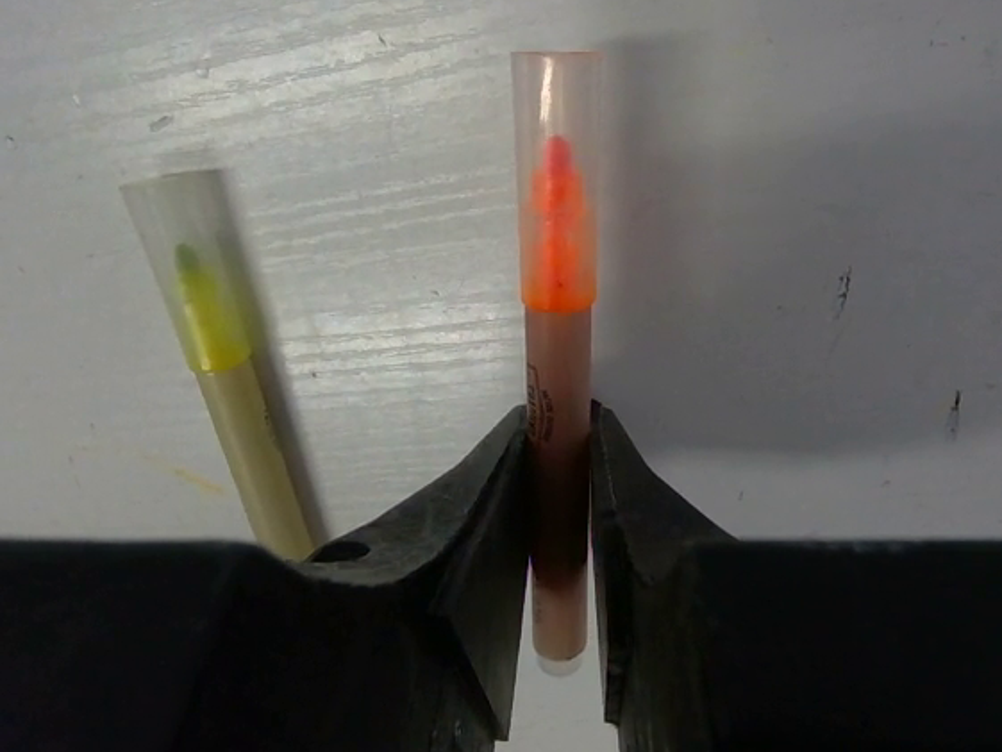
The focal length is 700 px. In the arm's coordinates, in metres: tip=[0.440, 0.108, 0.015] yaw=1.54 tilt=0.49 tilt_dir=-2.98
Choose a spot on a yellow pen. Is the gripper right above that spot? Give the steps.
Yellow pen: pixel (172, 208)
Where the gripper would land: (559, 424)
Offset right in the picture ≈ -0.075 m
Offset up in the picture ≈ 0.046 m
Picture right, in the arm's axes = (cos(yaw), sin(yaw)) = (cos(1.54), sin(1.54)) = (0.031, 1.000)
Picture up, in the arm's axes = (-sin(yaw), cos(yaw)) = (-1.000, 0.031)
Move = offset right · picture right + offset up · picture up = -0.075 · (0.031, 1.000) + 0.046 · (-1.000, 0.031) = (-0.048, -0.074) m
Goal = tip + move = (0.440, 0.108) + (-0.048, -0.074) = (0.392, 0.034) m
Distance to move = √((-0.048)² + (-0.074)²) = 0.088 m
Lined up (within 0.02 m)? 0.088 ≥ 0.02, so no
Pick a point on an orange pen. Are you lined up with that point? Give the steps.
Orange pen: pixel (554, 83)
Where the gripper would land: (559, 424)
Offset right in the picture ≈ 0.004 m
Offset up in the picture ≈ 0.069 m
Picture right, in the arm's axes = (cos(yaw), sin(yaw)) = (cos(1.54), sin(1.54)) = (0.031, 1.000)
Picture up, in the arm's axes = (-sin(yaw), cos(yaw)) = (-1.000, 0.031)
Move = offset right · picture right + offset up · picture up = 0.004 · (0.031, 1.000) + 0.069 · (-1.000, 0.031) = (-0.069, 0.006) m
Goal = tip + move = (0.440, 0.108) + (-0.069, 0.006) = (0.371, 0.114) m
Distance to move = √((-0.069)² + 0.006²) = 0.069 m
Lined up (within 0.02 m)? 0.069 ≥ 0.02, so no
